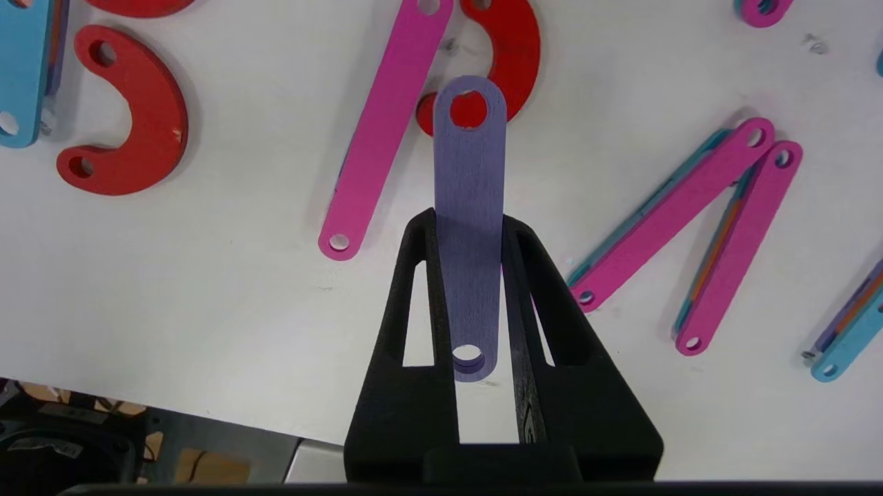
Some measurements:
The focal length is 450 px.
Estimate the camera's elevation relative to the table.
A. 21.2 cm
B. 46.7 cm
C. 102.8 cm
A. 21.2 cm
